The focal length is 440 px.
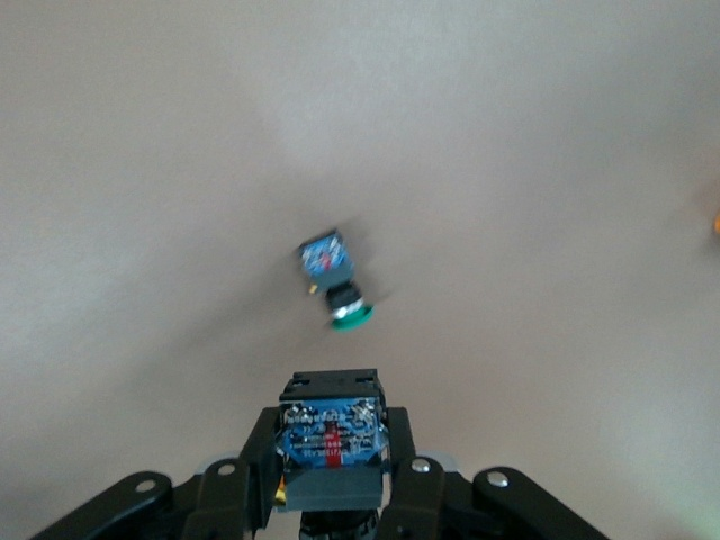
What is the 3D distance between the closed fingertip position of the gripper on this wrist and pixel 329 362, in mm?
241

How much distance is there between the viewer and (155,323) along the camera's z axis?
1.259 ft

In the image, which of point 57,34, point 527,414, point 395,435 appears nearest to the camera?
point 395,435

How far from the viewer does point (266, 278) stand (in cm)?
37.7

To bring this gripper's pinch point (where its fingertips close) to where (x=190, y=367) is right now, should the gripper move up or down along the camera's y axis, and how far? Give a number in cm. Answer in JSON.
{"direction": "down", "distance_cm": 2.8}

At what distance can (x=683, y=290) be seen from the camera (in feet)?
1.314

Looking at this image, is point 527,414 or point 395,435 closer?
point 395,435

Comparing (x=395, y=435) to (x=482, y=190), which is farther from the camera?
(x=482, y=190)

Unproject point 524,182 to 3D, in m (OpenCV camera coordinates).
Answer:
(0.136, -0.075, 0.364)

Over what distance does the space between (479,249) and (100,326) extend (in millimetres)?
341

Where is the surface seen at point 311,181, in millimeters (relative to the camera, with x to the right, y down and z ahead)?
(-42, -74, 356)

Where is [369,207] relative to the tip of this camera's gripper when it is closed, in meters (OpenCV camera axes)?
(0.017, -0.113, 0.200)

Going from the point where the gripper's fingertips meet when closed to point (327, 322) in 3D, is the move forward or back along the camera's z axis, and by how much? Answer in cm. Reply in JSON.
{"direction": "forward", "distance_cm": 22.7}

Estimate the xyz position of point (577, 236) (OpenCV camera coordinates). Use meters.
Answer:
(0.189, -0.031, 0.380)

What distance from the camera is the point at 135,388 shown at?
401 millimetres

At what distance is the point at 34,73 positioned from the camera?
321mm

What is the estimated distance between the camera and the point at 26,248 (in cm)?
35.9

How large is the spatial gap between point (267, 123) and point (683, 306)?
410mm

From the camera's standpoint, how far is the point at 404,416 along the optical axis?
0.151 m

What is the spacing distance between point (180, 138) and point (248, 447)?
0.284 metres

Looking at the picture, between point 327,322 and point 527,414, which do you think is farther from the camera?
point 527,414

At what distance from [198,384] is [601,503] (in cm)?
44.3

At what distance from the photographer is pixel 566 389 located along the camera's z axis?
42.5cm

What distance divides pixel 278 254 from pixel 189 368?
0.137 meters

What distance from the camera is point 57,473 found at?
421 millimetres

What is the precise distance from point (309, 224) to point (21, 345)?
280 mm

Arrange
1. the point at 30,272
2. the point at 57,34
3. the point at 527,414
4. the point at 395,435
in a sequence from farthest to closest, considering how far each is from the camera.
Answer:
the point at 527,414
the point at 30,272
the point at 57,34
the point at 395,435
